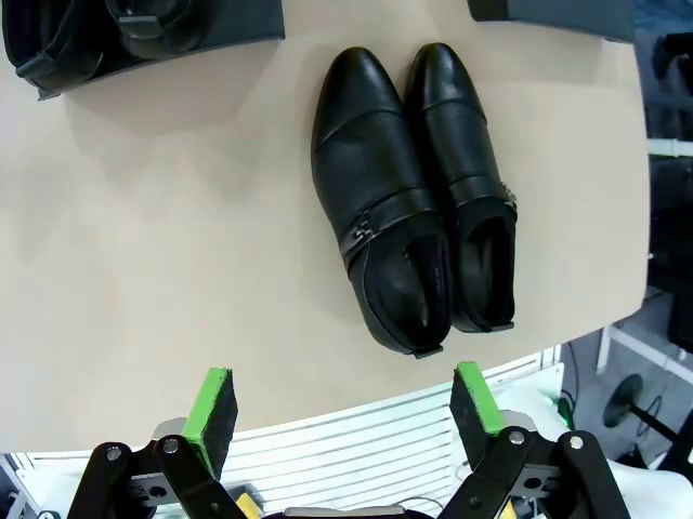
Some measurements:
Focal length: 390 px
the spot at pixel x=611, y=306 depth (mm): 482
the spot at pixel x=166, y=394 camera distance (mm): 371
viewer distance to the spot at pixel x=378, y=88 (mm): 306
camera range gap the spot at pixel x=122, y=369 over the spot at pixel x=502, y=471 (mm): 266
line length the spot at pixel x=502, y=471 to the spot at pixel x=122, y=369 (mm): 386
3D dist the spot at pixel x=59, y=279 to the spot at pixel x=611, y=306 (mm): 696
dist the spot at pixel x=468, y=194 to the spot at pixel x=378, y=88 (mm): 116
